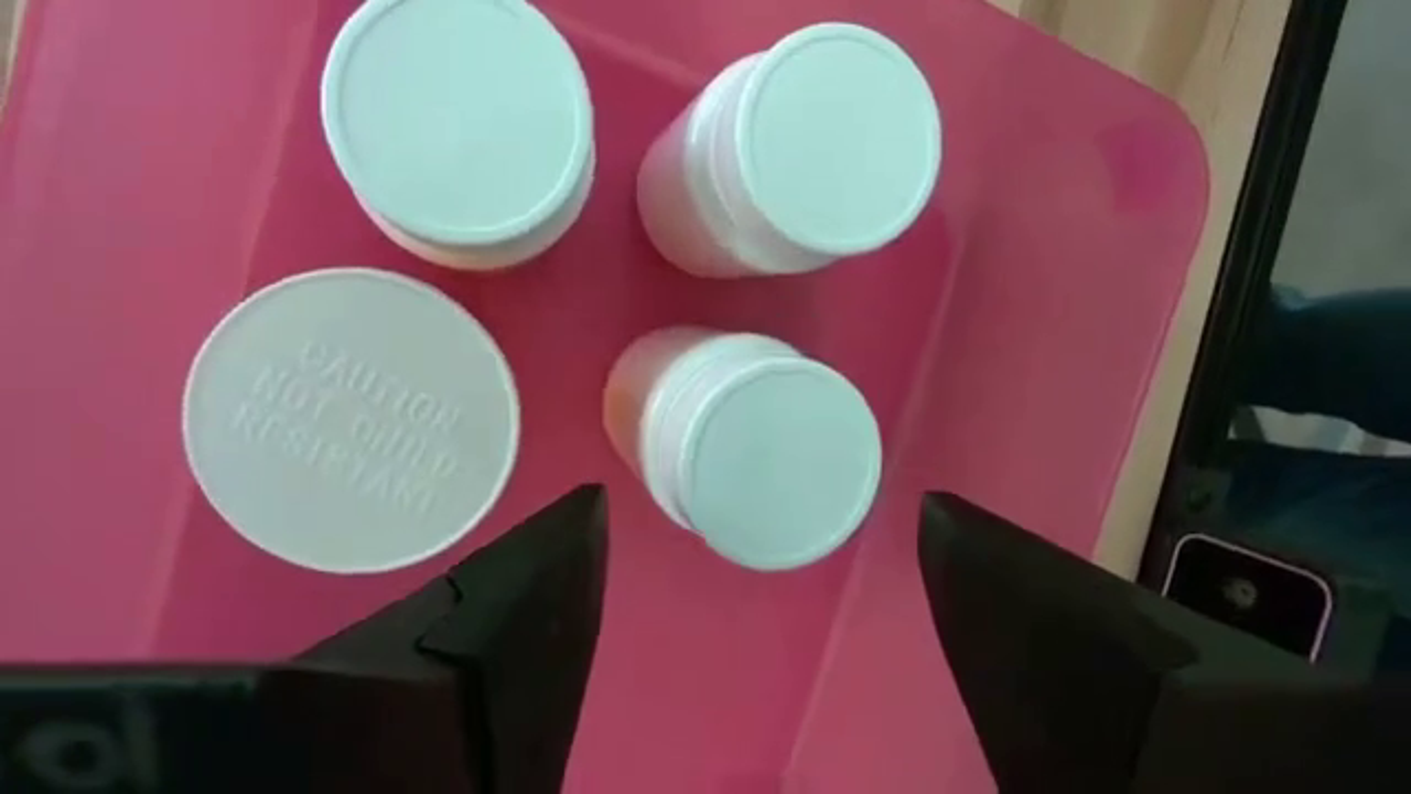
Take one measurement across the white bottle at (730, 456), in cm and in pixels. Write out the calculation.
Actual size ~ 3.4 cm
Endpoints: (687, 529), (795, 349)
Size in the image = sqrt((795 - 687)**2 + (529 - 349)**2) = 210 px
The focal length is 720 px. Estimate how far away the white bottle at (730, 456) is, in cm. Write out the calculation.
Depth = focal length * actual size / size in the image = 720 * 3.4 / 210 = 11.7 cm
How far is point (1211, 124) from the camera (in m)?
0.226
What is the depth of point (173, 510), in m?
0.161
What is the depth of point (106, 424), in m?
0.155
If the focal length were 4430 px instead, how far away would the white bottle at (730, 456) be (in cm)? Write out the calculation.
Depth = focal length * actual size / size in the image = 4430 * 3.4 / 210 = 71.7 cm
